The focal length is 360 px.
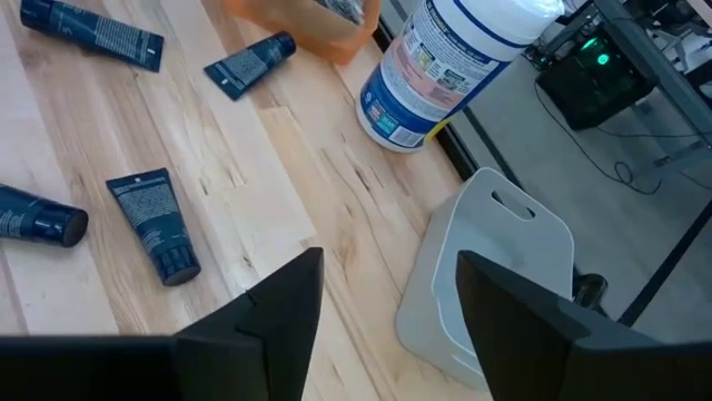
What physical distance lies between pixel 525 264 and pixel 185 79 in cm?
42.6

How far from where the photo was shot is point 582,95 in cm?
249.6

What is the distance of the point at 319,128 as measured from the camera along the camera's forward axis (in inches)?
16.32

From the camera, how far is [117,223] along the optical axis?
0.283 meters

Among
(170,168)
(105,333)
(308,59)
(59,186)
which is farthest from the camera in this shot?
(308,59)

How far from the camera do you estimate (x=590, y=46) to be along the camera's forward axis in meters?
2.394

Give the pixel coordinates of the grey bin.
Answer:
(491,253)

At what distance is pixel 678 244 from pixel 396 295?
308.4cm

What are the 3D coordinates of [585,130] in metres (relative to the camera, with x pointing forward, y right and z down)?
(2.642, 1.685, -0.524)

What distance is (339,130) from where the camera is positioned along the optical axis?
0.427 m

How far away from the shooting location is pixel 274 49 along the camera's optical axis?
0.402 meters

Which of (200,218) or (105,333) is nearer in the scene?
(105,333)

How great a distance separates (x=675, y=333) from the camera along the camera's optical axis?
2046mm

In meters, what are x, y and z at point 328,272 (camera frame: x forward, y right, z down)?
(0.344, -0.026, 0.066)

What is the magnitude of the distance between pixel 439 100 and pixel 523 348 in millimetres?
330

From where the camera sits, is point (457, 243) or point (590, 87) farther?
point (590, 87)

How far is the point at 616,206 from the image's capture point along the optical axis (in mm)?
2367

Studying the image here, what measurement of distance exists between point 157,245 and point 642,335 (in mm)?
285
